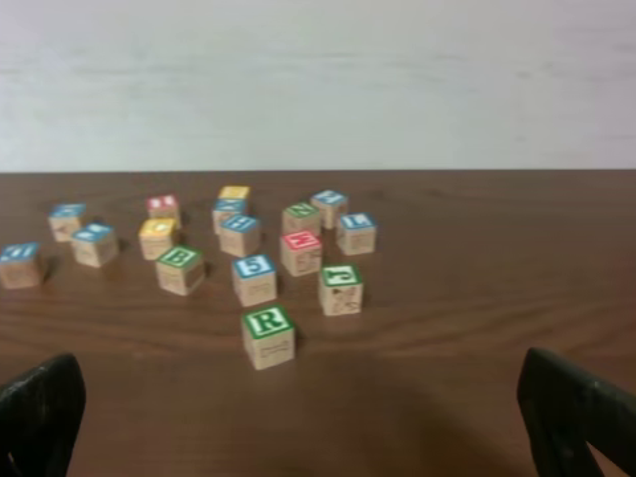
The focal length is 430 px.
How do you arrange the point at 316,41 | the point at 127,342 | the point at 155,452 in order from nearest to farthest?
the point at 155,452 → the point at 127,342 → the point at 316,41

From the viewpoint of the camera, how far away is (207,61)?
0.538 metres

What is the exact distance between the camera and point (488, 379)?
304mm

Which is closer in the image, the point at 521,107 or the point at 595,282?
the point at 595,282

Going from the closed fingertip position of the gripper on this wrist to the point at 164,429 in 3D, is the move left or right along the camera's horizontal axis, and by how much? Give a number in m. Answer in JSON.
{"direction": "left", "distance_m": 0.091}

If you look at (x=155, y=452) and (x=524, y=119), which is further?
(x=524, y=119)

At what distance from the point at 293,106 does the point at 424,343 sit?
36.7cm

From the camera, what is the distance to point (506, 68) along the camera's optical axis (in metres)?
0.552

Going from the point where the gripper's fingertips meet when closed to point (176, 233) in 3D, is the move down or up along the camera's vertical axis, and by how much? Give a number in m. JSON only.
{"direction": "up", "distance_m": 0.039}

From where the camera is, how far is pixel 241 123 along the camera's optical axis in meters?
0.580

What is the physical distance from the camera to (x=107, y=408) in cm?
27.8

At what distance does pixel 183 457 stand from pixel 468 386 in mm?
191

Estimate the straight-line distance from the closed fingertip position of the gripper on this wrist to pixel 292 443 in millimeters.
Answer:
190

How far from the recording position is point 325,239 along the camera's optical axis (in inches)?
18.16

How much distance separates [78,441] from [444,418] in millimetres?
244

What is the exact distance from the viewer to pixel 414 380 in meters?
0.302

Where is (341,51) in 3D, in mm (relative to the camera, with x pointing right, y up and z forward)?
(28, 234, 536)

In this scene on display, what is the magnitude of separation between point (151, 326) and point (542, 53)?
1.804 ft

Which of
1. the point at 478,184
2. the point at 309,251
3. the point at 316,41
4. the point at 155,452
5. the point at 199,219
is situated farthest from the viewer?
the point at 478,184

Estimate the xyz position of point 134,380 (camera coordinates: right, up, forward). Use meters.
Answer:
(-0.130, -0.101, 0.298)

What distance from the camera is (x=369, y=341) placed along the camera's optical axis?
334mm

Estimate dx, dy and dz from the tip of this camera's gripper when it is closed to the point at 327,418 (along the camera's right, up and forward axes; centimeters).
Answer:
(1.2, -8.1, 18.1)

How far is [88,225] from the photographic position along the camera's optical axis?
416 mm

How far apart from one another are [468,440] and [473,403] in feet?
0.094

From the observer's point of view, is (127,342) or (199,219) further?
(199,219)

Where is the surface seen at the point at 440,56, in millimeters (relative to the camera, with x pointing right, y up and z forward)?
(152, 228, 543)

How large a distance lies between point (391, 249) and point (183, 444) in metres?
0.268
